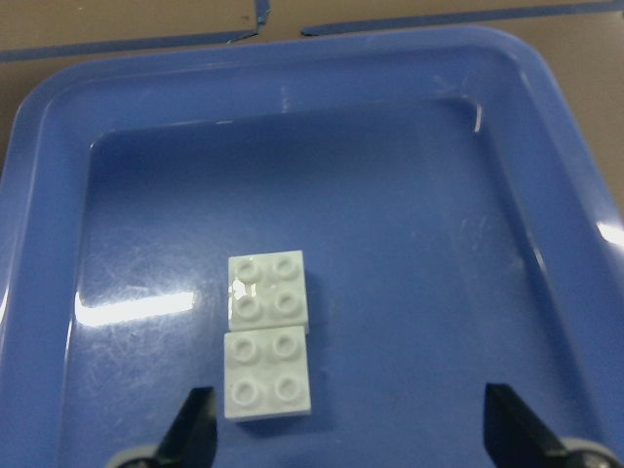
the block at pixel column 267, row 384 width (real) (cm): 3.2
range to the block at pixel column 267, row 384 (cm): 17.0
